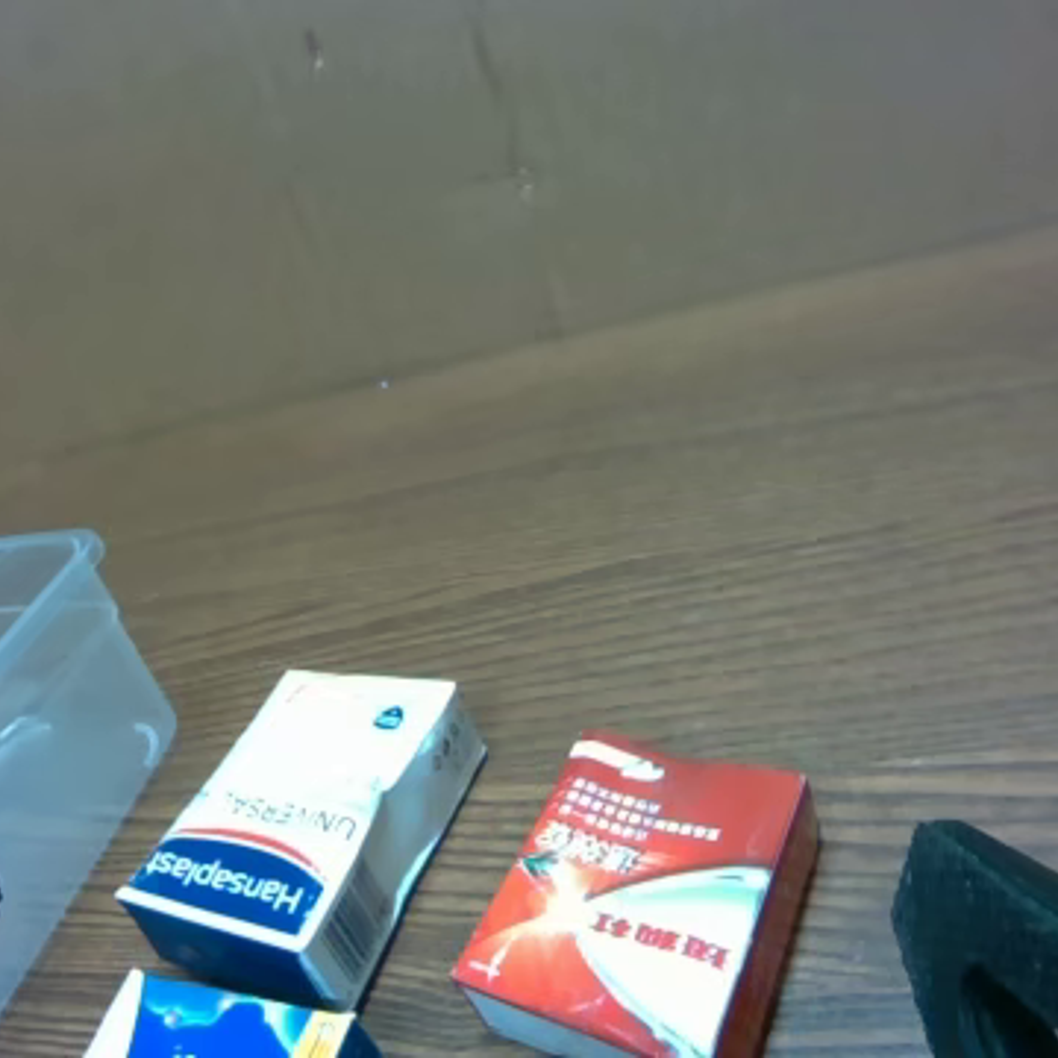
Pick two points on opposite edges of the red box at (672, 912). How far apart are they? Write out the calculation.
Real size ≈ 7.2 cm
Endpoints: (515, 866), (786, 946)
Size in pixels = √((786 − 515)² + (946 − 866)²) = 283 px
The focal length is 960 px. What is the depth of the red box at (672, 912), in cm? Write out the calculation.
Depth = focal length × real size ÷ size in pixels = 960 × 7.2 ÷ 283 = 24.4 cm
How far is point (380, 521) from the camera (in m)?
0.511
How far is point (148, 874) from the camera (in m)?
0.301
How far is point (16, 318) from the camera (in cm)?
71.5
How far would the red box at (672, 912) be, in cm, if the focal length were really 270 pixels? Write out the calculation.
Depth = focal length × real size ÷ size in pixels = 270 × 7.2 ÷ 283 = 6.9 cm
